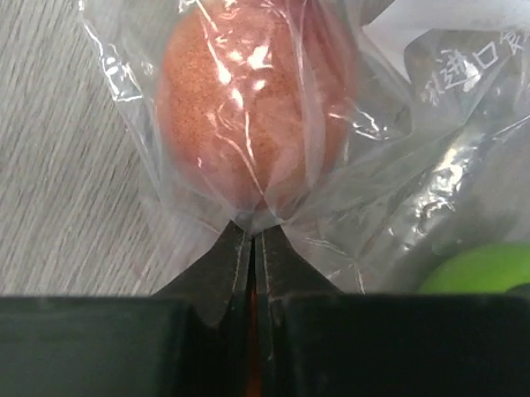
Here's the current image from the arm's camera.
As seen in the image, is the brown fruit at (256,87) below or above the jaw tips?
Above.
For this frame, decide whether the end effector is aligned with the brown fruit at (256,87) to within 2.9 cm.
No.
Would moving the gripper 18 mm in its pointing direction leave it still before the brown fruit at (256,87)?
No.
